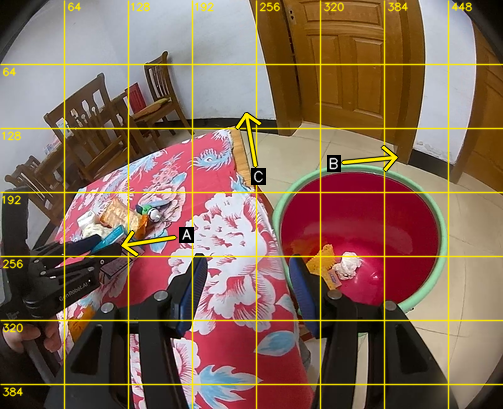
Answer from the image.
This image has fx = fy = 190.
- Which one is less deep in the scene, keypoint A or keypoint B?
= keypoint A
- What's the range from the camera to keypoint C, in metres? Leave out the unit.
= 1.429
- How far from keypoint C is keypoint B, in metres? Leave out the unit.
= 1.154
